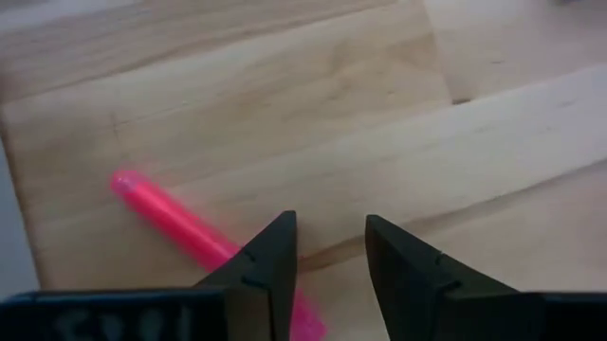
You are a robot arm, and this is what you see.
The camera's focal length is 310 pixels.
[INFO] distance from camera to the pink marker at [180, 224]: 100 millimetres
[INFO] distance from camera to point [24, 95]: 101 millimetres
[INFO] distance from camera to point [583, 155]: 115 millimetres
[INFO] distance from camera to point [574, 177]: 114 millimetres
